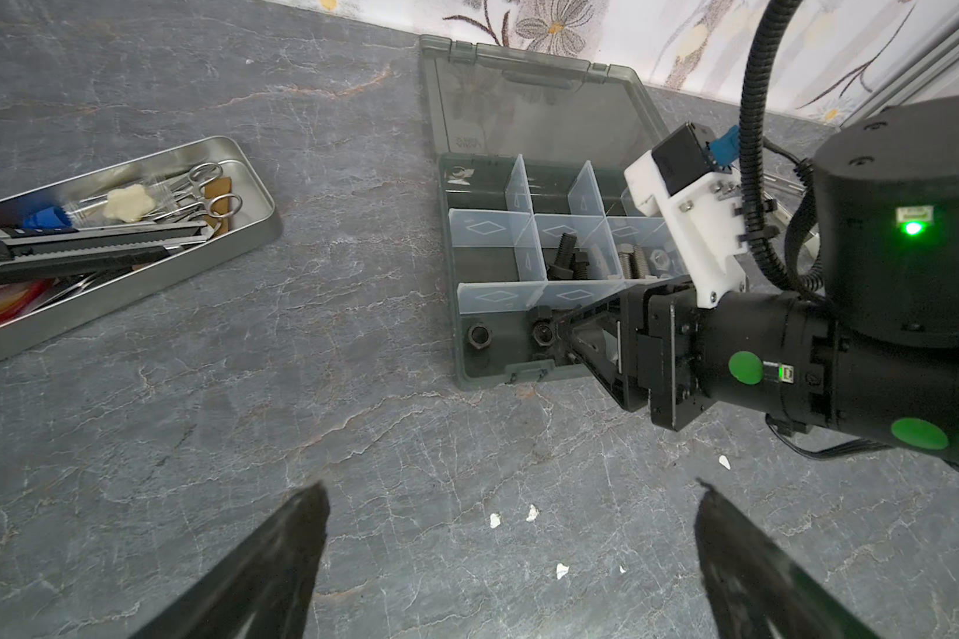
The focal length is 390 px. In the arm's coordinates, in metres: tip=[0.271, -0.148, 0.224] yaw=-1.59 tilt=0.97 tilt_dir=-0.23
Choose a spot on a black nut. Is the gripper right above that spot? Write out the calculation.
Black nut: at (476, 333)
Going straight down, the gripper lands at: (419, 503)
Error right in the image: about 0.037 m
Error up in the image: about 0.120 m
Image right, in the arm's axes = (cos(yaw), sin(yaw)) = (cos(-1.59), sin(-1.59)) = (-0.019, -1.000)
Image up, in the arm's axes = (-sin(yaw), cos(yaw)) = (1.000, -0.019)
Move = error right * image right + error up * image up = 0.037 * (-0.019, -1.000) + 0.120 * (1.000, -0.019) = (0.119, -0.039) m
Target = tip + move = (0.271, -0.148) + (0.119, -0.039) = (0.390, -0.187) m
Distance to move = sqrt(0.119^2 + (-0.039)^2) = 0.125 m
Lined up (within 0.02 m)? 0.125 >= 0.02, so no
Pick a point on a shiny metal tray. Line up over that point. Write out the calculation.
Shiny metal tray: at (254, 226)
Going straight down, the gripper lands at: (419, 503)
Error right in the image: about -0.143 m
Error up in the image: about 0.178 m
Image right, in the arm's axes = (cos(yaw), sin(yaw)) = (cos(-1.59), sin(-1.59)) = (-0.019, -1.000)
Image up, in the arm's axes = (-sin(yaw), cos(yaw)) = (1.000, -0.019)
Move = error right * image right + error up * image up = -0.143 * (-0.019, -1.000) + 0.178 * (1.000, -0.019) = (0.181, 0.140) m
Target = tip + move = (0.271, -0.148) + (0.181, 0.140) = (0.452, -0.008) m
Distance to move = sqrt(0.181^2 + 0.140^2) = 0.229 m
Lined up already (within 0.02 m)? 0.229 >= 0.02, so no
